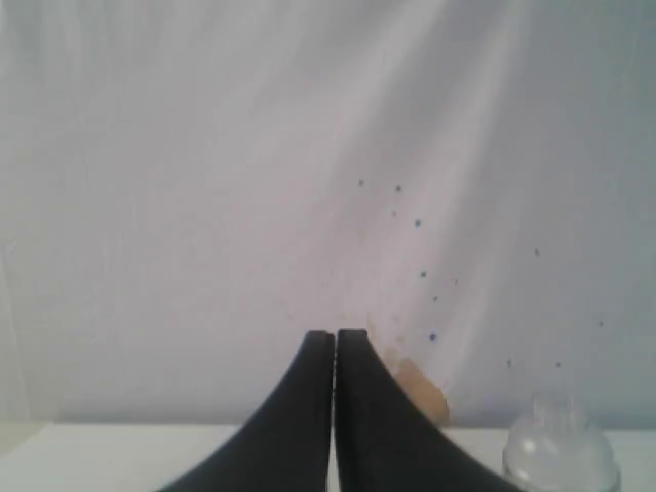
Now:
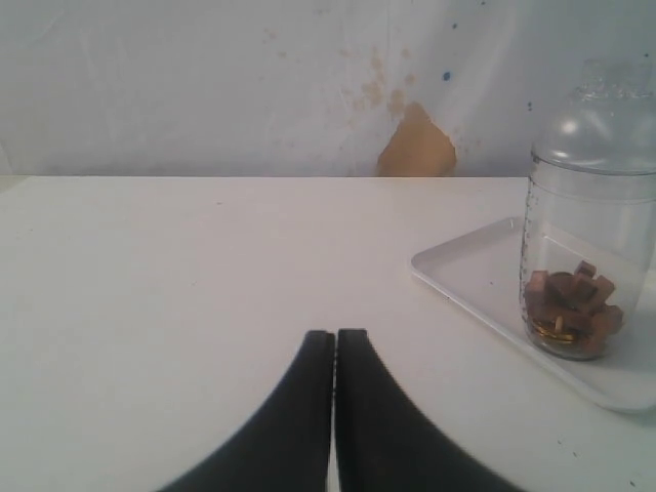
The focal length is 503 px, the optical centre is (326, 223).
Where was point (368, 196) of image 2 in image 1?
hidden
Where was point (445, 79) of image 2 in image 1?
[431, 339]
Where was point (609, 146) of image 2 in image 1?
[562, 470]
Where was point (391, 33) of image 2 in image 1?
[382, 301]
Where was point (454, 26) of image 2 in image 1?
[435, 298]
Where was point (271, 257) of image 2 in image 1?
out of view
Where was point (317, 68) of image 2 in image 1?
[320, 328]
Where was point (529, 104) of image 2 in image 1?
[508, 361]
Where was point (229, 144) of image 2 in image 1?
[239, 393]
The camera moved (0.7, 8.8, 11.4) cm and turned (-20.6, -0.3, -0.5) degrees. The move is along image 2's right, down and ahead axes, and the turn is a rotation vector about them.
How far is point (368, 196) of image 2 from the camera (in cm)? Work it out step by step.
In image 1: hidden, so can't triangulate
Depth by eye ≈ 67.6 cm
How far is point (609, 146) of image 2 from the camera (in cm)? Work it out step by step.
In image 1: (562, 470)
Lens distortion: small
Without the rotation = (562, 470) rotated by (20.6, 0.3, 0.5) degrees = (540, 274)
Parallax in y = 274 - 146 = 128 px
Pixels from centre = 274 - 223 = 51 px
Depth = (focal length * move down - pixels from centre * move ahead) / parallax = (503 * 8.8 - 51 * 11.4) / 128 = (4426.4 - 581.4) / 128 = 3845 / 128 = 30.0 cm
